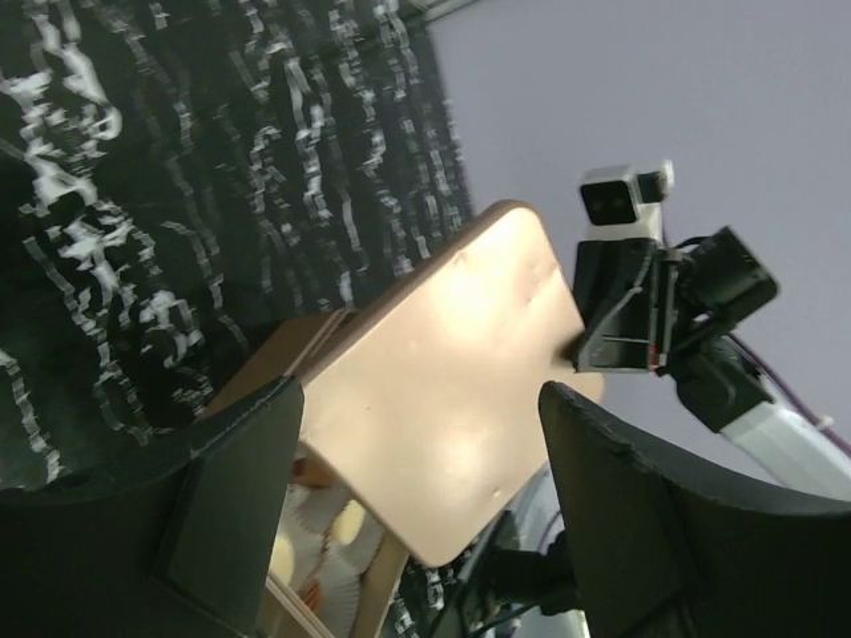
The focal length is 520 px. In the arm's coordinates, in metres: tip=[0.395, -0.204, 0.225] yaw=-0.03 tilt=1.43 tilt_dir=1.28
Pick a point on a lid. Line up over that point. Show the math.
Lid: at (420, 398)
Going straight down, the gripper lands at: (27, 446)
Gap right in the image ≈ 0.119 m
Gap up in the image ≈ 0.035 m
Image right, in the arm's axes = (cos(yaw), sin(yaw)) = (cos(-0.03), sin(-0.03)) = (1.000, -0.030)
Image up, in the arm's axes = (-sin(yaw), cos(yaw)) = (0.030, 1.000)
Move = gap right × image right + gap up × image up = 0.119 × (1.000, -0.030) + 0.035 × (0.030, 1.000) = (0.120, 0.031) m
Target = tip + move = (0.395, -0.204) + (0.120, 0.031) = (0.515, -0.173) m
Distance to move = √(0.120² + 0.031²) = 0.124 m
Already lined up (within 0.02 m)? 0.124 ≥ 0.02, so no
